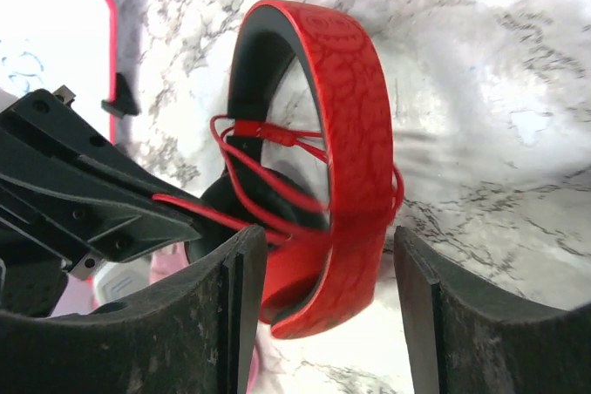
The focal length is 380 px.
Looking through the camera, the red-and-black headphones at pixel (325, 254) is about 16.6 cm away.
The horizontal offset in the image from the tool tip to the red-and-black headphones at pixel (325, 254) is 0.2 cm to the left.
